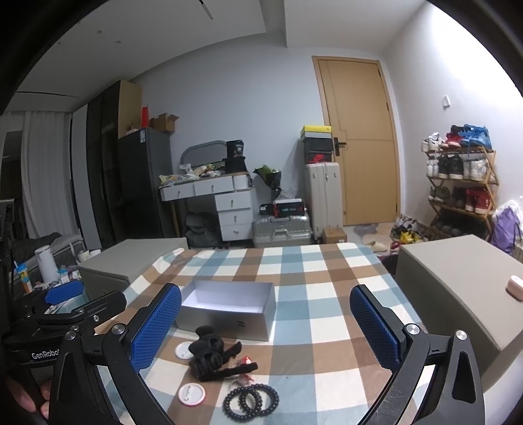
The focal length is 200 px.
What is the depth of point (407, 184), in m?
1.983
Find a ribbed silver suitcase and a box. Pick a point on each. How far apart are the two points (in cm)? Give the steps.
Ribbed silver suitcase: pixel (291, 230), depth ≈ 161.5 cm
Box: pixel (333, 235), depth ≈ 155.5 cm
Gap across the image ≈ 33.6 cm
Depth gap = 161.5 - 155.5 = 6.0 cm
Distance = √(gap across the image² + depth gap²) = √(33.6² + 6.0²) = 34.1 cm
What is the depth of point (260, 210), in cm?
174.9
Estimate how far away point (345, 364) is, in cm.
22.7
